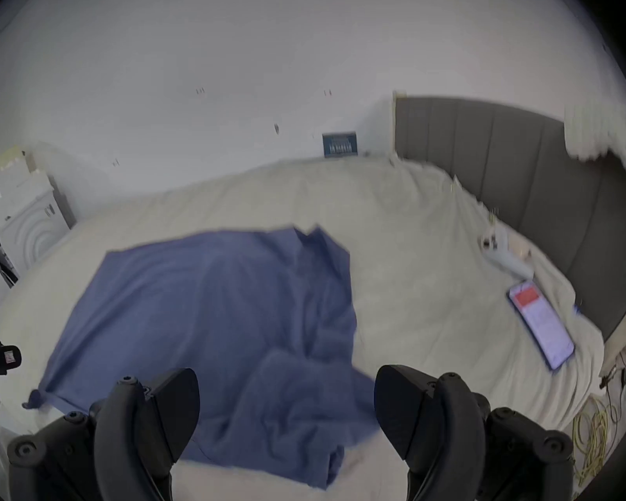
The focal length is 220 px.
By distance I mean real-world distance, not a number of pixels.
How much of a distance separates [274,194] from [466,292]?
0.57 meters

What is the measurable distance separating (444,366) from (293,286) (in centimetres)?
24.3

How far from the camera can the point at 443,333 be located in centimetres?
26.0

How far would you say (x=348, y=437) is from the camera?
0.17 metres

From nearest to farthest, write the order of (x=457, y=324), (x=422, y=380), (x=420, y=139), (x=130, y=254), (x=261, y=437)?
(x=422, y=380), (x=261, y=437), (x=457, y=324), (x=130, y=254), (x=420, y=139)

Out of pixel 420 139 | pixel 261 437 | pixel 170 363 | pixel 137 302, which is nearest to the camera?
pixel 261 437

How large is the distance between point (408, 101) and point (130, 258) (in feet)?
3.83

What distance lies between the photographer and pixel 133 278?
1.261 ft

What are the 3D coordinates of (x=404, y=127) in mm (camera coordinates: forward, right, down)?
(858, 420, -552)

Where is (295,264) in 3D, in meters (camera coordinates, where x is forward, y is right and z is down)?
(0.366, -0.028, 0.024)

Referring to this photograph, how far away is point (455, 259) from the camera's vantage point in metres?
0.36

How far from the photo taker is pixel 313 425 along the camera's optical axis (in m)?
0.18

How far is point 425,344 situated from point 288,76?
1.17 meters

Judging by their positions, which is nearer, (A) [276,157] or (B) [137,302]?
(B) [137,302]

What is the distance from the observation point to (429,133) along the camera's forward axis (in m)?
0.69

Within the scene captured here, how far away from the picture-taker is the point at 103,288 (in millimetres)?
363

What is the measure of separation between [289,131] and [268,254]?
0.89 meters

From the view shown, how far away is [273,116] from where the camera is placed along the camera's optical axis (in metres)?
0.97

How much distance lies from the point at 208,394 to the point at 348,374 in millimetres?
173

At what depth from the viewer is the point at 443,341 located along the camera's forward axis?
0.25 meters

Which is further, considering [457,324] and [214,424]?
[457,324]

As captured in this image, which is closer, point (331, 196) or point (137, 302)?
point (137, 302)

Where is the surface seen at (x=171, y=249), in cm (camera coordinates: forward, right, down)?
(46.1, -33.6, -0.7)
